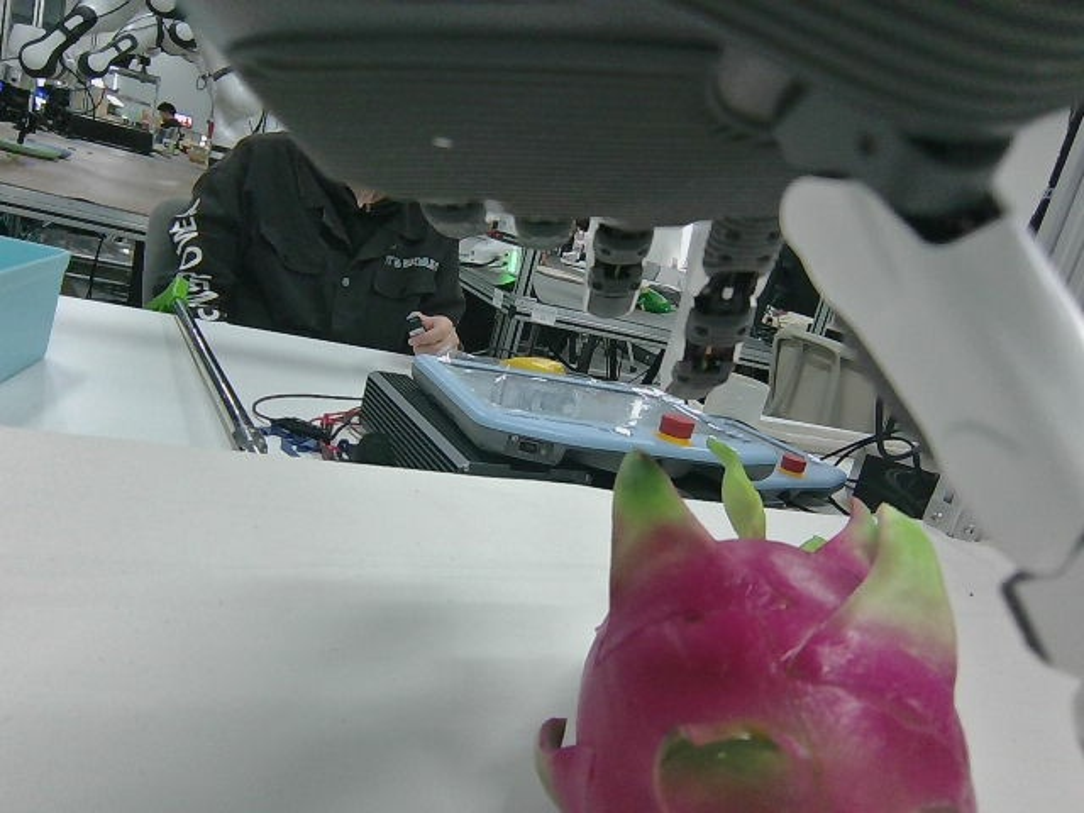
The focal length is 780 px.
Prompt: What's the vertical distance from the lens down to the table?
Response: About 17.6cm

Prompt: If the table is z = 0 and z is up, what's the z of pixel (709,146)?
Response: About 18.6cm

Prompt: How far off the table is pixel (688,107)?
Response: About 18.8cm

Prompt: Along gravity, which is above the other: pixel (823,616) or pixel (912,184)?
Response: Pixel (912,184)

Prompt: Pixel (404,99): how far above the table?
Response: About 18.2cm

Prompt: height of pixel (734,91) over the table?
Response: About 19.1cm

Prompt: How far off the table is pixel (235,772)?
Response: About 0.0cm

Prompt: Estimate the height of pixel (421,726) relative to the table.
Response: About 0.0cm

